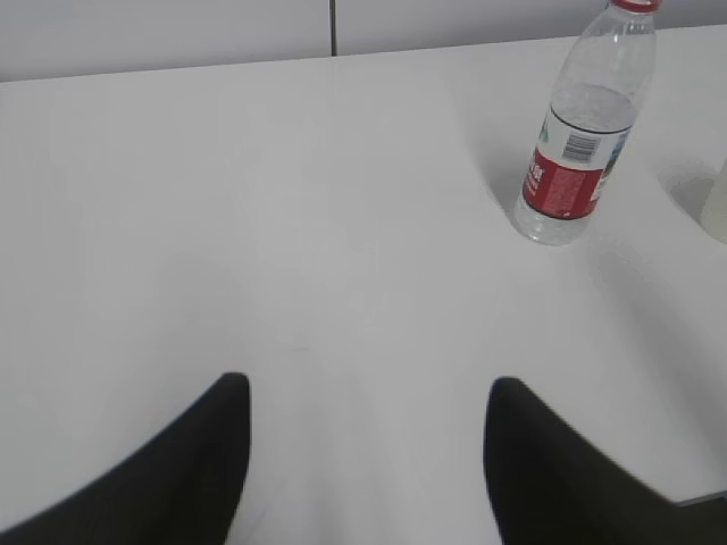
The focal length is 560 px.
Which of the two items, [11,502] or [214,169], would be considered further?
[214,169]

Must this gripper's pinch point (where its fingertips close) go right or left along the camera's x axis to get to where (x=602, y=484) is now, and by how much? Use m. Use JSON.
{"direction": "right", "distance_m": 0.031}

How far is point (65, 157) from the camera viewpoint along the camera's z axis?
506mm

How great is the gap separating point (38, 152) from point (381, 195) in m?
0.315

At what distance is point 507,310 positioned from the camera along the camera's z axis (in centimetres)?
39.0

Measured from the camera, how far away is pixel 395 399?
1.131 feet

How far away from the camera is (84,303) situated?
0.395 m

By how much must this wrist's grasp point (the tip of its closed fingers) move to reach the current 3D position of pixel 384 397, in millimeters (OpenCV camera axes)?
(9, 55, 225)

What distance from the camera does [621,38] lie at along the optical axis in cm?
32.1

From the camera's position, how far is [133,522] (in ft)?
0.225

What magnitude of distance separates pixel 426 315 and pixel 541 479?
0.999 ft

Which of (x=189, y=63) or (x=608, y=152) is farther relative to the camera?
(x=189, y=63)

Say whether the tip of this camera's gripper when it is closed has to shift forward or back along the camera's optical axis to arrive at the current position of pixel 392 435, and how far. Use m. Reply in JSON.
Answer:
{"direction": "forward", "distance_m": 0.209}

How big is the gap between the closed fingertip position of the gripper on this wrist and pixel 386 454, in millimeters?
217

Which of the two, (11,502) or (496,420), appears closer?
(496,420)

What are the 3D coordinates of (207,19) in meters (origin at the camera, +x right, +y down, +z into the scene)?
(-0.172, -0.255, 0.604)

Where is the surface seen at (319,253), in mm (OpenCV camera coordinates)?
(-36, -2, 427)

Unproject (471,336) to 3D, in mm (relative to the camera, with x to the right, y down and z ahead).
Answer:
(71, 54, 376)

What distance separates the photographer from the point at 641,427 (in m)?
0.332

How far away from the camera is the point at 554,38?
2.179 feet

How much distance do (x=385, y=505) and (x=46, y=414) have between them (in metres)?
0.210

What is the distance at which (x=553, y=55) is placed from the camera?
0.642 m

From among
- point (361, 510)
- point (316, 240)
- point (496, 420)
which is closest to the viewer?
point (496, 420)

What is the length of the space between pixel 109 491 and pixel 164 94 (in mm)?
570

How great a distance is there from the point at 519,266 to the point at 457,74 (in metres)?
0.284

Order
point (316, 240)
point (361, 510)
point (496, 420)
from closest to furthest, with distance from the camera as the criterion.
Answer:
1. point (496, 420)
2. point (361, 510)
3. point (316, 240)

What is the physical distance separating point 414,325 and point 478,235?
0.338 feet
